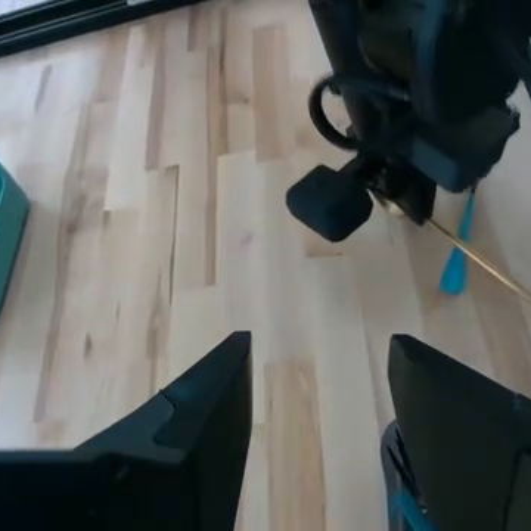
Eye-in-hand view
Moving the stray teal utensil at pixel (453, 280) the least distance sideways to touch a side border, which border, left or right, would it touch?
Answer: right
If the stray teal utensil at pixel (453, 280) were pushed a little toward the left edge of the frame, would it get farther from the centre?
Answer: no
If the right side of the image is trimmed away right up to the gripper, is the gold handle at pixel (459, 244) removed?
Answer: yes
